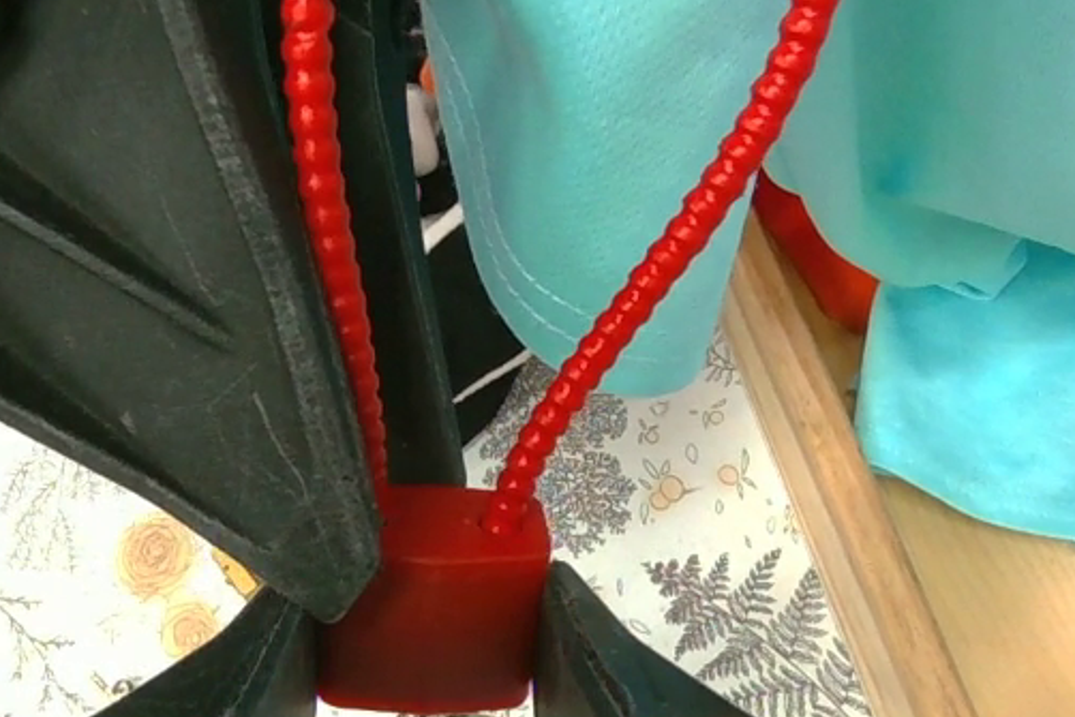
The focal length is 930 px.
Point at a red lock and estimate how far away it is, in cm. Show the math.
Pixel: (429, 649)
Edges: (417, 713), (453, 489)
Span in pixels = √((453 − 417)² + (713 − 489)²) = 227 px
Real span ≈ 3.3 cm
Distance from the camera = focal length × real span / span in pixels = 930 × 3.3 / 227 = 13.5 cm
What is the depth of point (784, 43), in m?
0.106
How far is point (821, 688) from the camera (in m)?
0.350
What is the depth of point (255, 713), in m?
0.086
